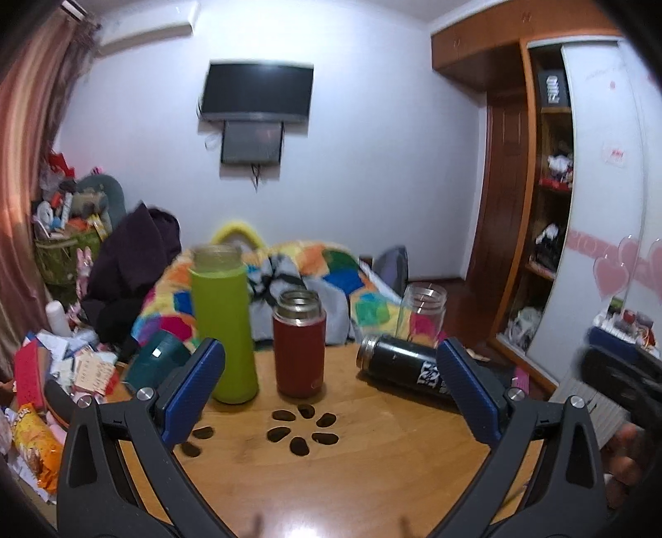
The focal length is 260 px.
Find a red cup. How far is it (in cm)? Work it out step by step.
Pixel: (299, 346)
Edge pixels: (273, 344), (325, 344)
Span in the image = 325 − 273 = 52 px
True span ≈ 5.6 cm
Depth = focal length × true span / span in the image = 260 × 5.6 / 52 = 28.0 cm
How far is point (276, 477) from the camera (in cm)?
16.6
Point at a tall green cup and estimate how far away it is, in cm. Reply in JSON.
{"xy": [224, 319], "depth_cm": 22.6}
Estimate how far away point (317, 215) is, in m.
1.812
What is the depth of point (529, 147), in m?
0.991
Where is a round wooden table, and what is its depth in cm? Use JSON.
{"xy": [372, 455], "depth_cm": 19.8}
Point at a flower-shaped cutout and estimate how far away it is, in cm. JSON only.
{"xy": [302, 426], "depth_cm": 23.4}
